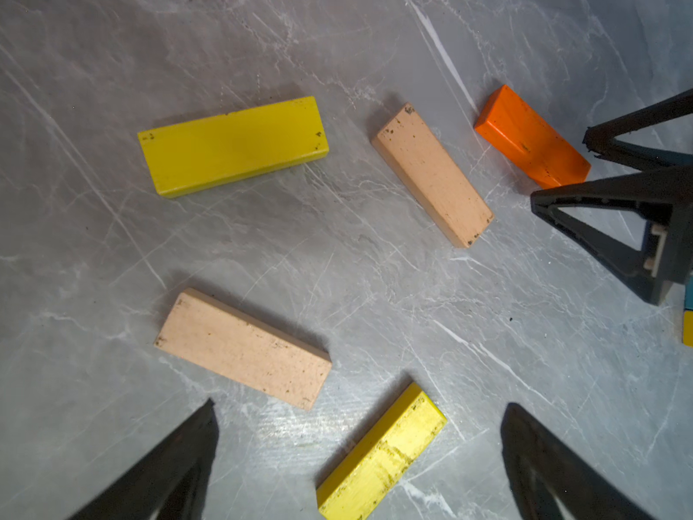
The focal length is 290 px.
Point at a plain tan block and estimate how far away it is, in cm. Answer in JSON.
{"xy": [211, 334], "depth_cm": 15.4}
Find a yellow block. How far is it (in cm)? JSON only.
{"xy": [208, 152], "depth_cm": 14.9}
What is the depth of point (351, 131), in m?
0.18
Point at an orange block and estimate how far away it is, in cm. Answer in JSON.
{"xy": [511, 125], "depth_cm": 19.2}
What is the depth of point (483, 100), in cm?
20.2
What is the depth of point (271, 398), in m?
0.18
